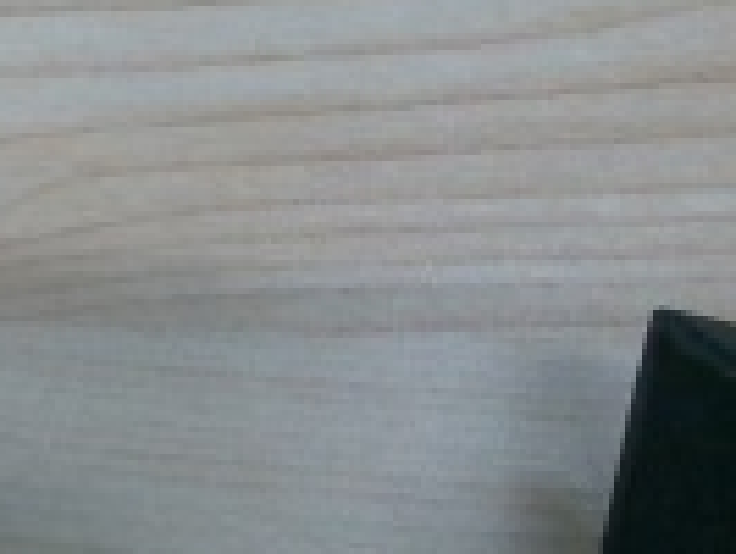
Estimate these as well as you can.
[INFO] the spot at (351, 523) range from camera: 4.3 in.
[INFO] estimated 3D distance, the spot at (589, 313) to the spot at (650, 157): 0.8 in.
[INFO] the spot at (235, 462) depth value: 4.3 in.
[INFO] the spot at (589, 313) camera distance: 4.9 in.
